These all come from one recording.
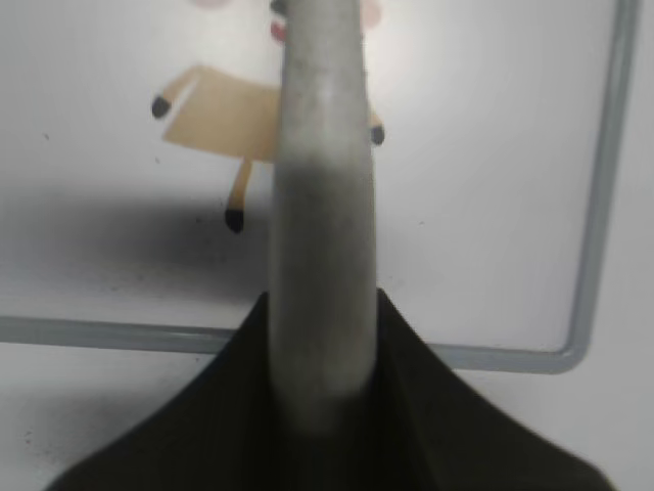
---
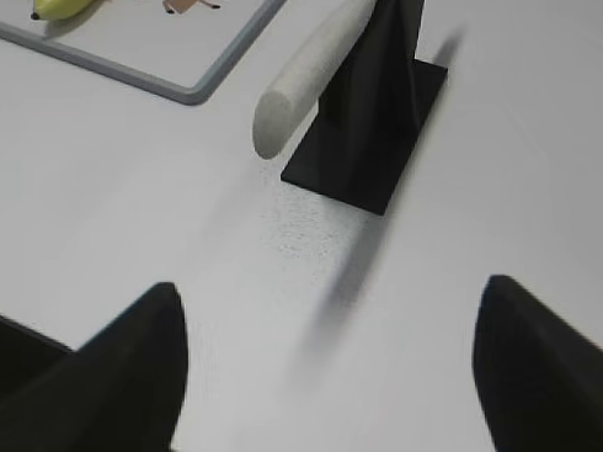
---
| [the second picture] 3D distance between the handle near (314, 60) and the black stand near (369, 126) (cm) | 13.1 |
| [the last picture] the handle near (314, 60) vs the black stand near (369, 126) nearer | handle |
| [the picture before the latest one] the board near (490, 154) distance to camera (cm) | 15.8 |
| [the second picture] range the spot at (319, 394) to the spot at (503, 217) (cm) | 17.5 |
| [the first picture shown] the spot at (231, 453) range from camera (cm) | 6.1 |
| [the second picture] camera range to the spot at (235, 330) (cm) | 37.0 |
